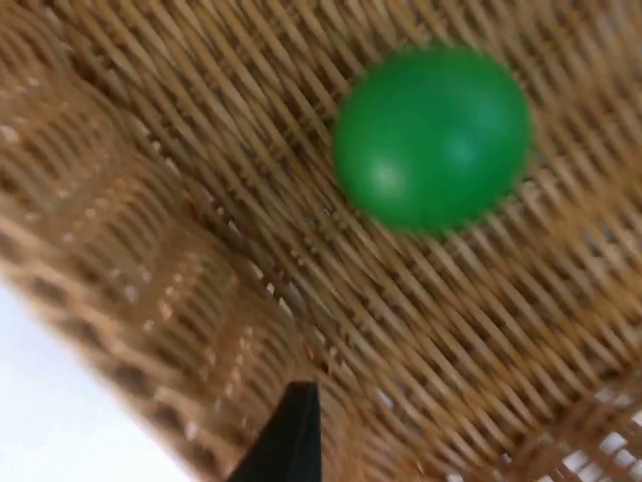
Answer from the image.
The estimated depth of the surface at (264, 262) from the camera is 181 mm.
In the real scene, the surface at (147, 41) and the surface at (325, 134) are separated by 54 mm, point to point.
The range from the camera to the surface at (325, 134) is 174 mm.
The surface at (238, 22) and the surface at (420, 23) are 49 mm apart.
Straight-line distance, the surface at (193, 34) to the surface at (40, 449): 143 mm.
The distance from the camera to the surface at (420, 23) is 166 mm.
